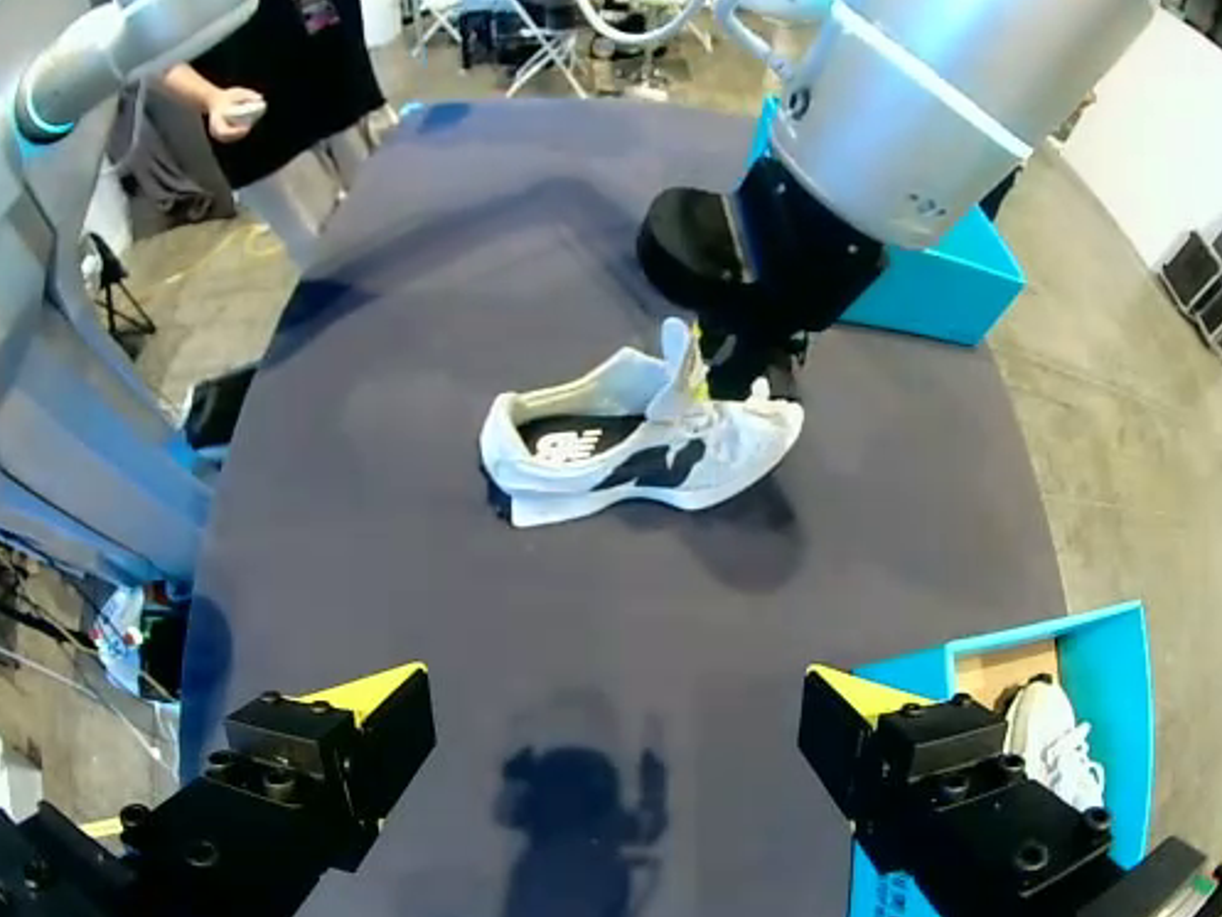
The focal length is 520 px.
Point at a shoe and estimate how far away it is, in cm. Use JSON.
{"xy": [544, 478], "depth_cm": 38.9}
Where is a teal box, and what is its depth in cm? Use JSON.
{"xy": [955, 288], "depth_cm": 49.9}
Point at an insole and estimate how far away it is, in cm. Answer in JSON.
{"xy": [566, 436], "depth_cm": 43.9}
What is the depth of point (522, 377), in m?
0.513
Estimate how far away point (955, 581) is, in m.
0.452
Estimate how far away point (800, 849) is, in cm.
34.4
